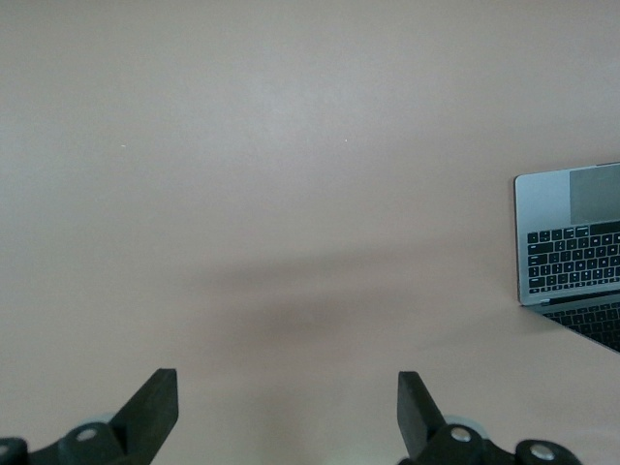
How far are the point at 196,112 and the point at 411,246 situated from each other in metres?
0.380

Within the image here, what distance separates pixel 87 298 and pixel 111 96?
311 millimetres

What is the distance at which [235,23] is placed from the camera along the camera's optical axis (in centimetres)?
52.5

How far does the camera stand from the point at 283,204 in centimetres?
57.0

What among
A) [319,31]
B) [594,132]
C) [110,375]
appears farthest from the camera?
[110,375]

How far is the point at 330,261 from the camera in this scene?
0.586 meters

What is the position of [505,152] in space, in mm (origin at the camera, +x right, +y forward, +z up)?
(292, 567, 128)

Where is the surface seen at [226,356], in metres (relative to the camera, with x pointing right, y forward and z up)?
(-0.141, 0.608, -0.194)

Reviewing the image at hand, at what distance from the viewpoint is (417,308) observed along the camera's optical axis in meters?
0.604

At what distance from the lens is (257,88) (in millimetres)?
540

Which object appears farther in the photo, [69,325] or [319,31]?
[69,325]

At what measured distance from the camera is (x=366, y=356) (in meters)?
0.614

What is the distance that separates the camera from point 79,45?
1.719 ft

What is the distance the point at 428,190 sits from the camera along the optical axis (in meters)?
0.573

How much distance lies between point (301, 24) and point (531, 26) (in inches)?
13.02

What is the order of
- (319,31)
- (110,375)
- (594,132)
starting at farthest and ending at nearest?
(110,375)
(594,132)
(319,31)

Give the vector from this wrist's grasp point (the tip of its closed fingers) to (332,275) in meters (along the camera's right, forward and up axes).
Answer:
(0.041, 0.426, 0.001)

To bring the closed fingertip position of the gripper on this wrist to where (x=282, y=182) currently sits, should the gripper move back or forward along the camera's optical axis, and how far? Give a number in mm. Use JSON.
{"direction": "forward", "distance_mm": 400}

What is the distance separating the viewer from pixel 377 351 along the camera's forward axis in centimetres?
61.3

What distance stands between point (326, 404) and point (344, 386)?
4.4 cm

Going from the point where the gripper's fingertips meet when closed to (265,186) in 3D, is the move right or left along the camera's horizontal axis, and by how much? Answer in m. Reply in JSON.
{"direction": "left", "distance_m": 0.060}

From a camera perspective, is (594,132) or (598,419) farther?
(598,419)

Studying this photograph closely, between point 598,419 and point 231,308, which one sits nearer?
point 231,308

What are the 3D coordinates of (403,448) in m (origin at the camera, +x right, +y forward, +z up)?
(0.157, 0.644, -0.366)

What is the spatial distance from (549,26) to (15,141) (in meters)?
0.793

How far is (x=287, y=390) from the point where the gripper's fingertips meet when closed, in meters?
0.497

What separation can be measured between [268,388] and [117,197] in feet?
1.266
